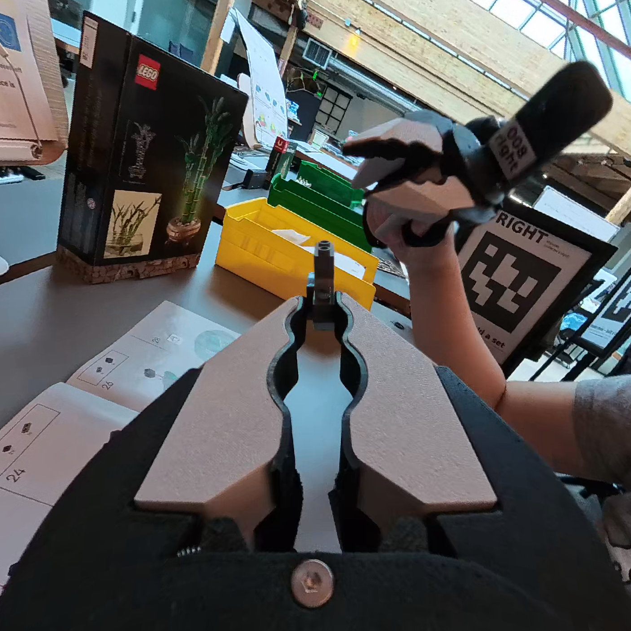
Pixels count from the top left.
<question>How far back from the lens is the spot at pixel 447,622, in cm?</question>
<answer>Roughly 4.4 centimetres</answer>
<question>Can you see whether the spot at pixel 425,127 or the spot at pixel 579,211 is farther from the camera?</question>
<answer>The spot at pixel 579,211</answer>
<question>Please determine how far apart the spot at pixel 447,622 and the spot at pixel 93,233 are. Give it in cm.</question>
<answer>Roughly 47.7 centimetres</answer>
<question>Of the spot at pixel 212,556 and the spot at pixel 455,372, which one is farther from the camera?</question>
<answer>The spot at pixel 455,372</answer>
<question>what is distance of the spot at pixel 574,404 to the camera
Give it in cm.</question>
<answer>Roughly 38.6 centimetres</answer>
